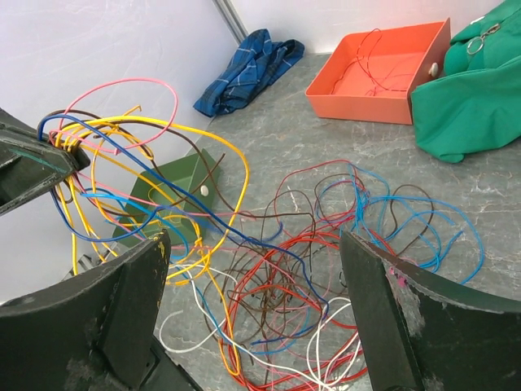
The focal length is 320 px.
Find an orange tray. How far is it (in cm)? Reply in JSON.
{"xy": [399, 57], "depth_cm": 61.8}
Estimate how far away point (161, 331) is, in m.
0.519
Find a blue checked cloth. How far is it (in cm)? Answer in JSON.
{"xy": [261, 60], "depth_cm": 78.2}
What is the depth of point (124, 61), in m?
0.729
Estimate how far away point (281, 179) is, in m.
0.588
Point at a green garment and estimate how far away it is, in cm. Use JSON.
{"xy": [467, 110], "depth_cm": 41.1}
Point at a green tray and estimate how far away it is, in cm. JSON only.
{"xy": [180, 174], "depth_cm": 73.5}
